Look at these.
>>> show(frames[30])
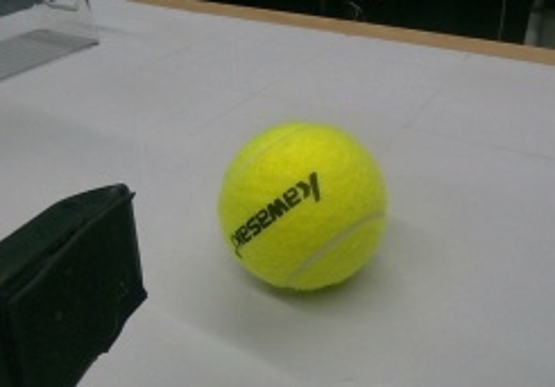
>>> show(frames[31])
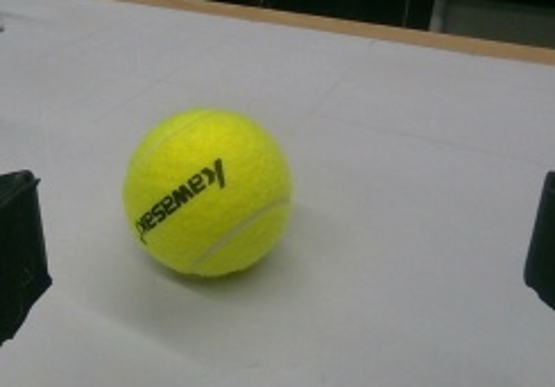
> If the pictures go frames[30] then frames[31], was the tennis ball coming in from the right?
yes
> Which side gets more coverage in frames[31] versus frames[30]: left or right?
right
